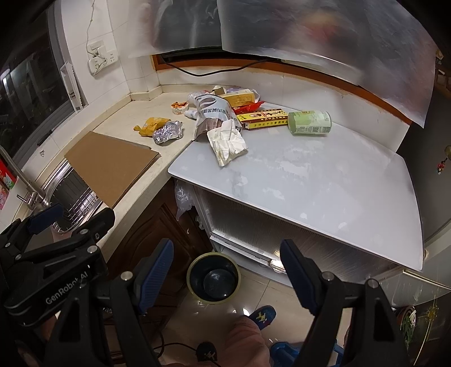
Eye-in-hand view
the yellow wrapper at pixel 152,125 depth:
41.0 cm
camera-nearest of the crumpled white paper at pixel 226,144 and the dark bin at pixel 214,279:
the crumpled white paper
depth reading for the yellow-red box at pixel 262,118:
38.9 cm
